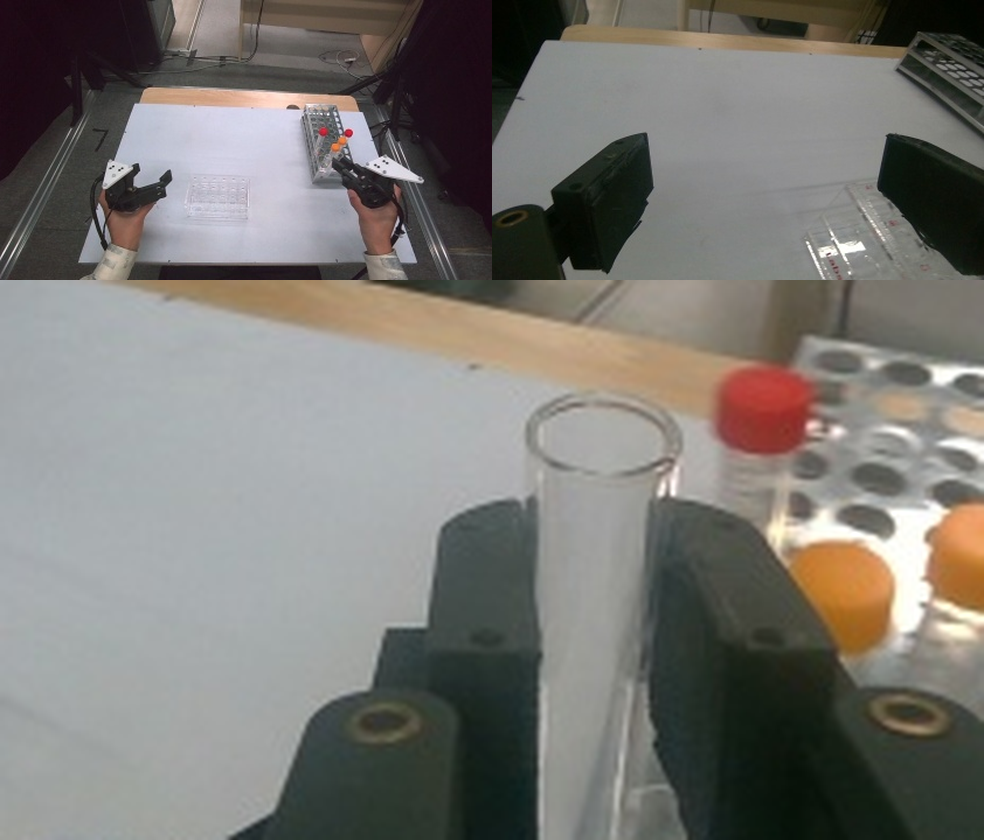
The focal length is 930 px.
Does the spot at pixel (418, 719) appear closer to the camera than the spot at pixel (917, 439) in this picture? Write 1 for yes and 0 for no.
1
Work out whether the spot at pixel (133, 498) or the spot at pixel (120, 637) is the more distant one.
spot at pixel (133, 498)
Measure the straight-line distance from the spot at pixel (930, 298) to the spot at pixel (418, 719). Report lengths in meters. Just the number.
2.326
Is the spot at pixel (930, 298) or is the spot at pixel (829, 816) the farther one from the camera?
spot at pixel (930, 298)
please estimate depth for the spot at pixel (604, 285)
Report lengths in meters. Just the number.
2.137
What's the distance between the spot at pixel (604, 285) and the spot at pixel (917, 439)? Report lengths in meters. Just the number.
1.944
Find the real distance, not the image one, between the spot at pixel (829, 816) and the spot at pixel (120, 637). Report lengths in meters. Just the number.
0.306
